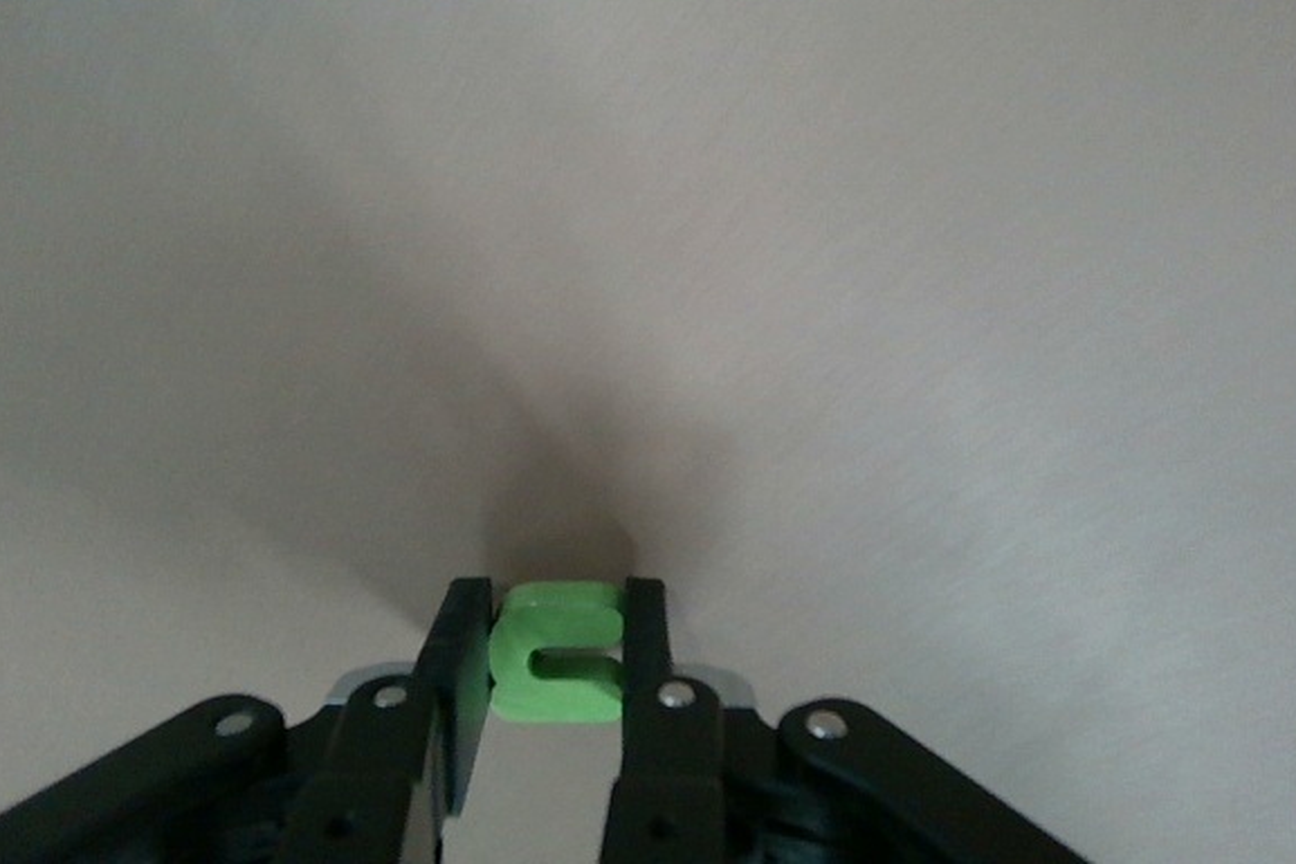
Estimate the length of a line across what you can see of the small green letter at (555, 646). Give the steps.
True span ≈ 2.4 cm
Edges: (555, 582), (555, 721)
Span in the image = 721 - 582 = 139 px
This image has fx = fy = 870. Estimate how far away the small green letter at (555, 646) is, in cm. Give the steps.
Depth = focal length · true span / span in the image = 870 · 2.4 / 139 = 15.0 cm
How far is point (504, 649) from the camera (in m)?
0.146
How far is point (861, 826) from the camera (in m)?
0.098
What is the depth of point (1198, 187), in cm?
15.0
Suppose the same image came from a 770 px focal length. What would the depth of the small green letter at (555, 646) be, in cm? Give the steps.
Depth = focal length · true span / span in the image = 770 · 2.4 / 139 = 13.3 cm
